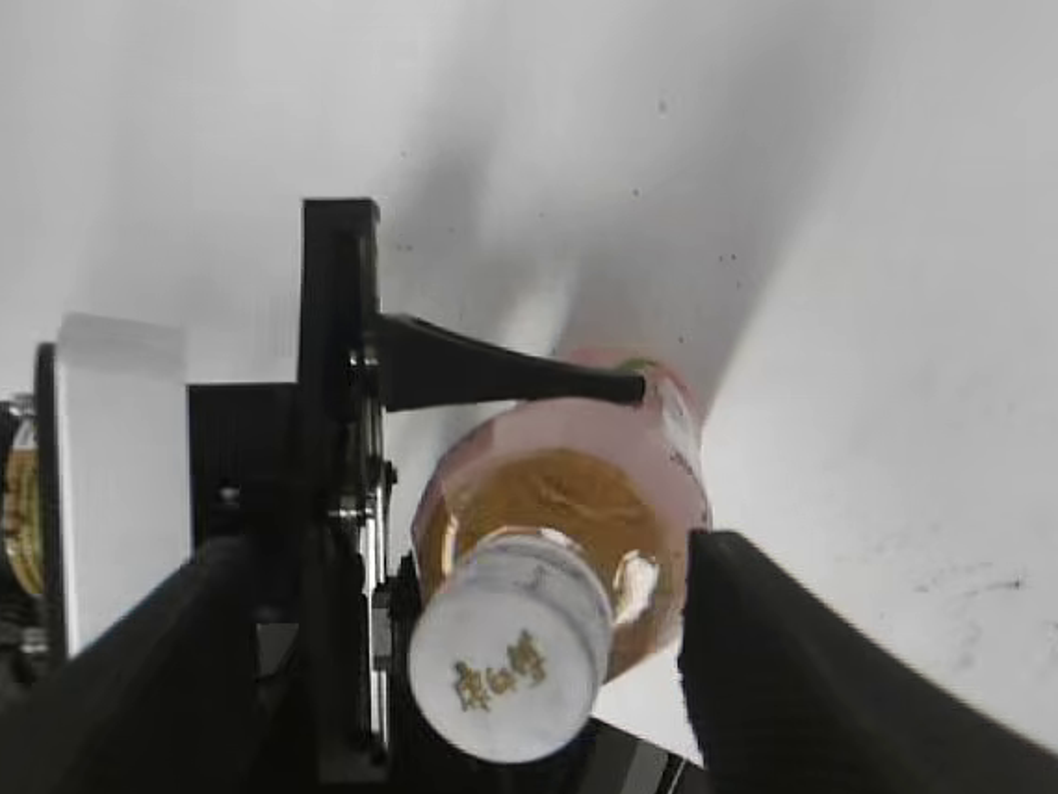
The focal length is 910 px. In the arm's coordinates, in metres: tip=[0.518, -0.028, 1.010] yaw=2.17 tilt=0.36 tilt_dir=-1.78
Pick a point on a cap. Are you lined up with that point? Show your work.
Cap: pixel (509, 674)
Spot straight below the gripper: (499, 561)
Offset right in the image ≈ 0.003 m
Offset up in the image ≈ -0.014 m
Image right, in the arm's axes = (cos(yaw), sin(yaw)) = (cos(2.17), sin(2.17)) = (-0.564, 0.826)
Image up, in the arm's axes = (-sin(yaw), cos(yaw)) = (-0.826, -0.564)
Move = offset right × image right + offset up × image up = 0.003 × (-0.564, 0.826) + (-0.014) × (-0.826, -0.564) = (0.010, 0.010) m
Goal = tip + move = (0.518, -0.028) + (0.010, 0.010) = (0.528, -0.018) m
Distance to move = √(0.010² + 0.010²) = 0.014 m
Lined up (within 0.02 m)? 0.014 < 0.02, so yes
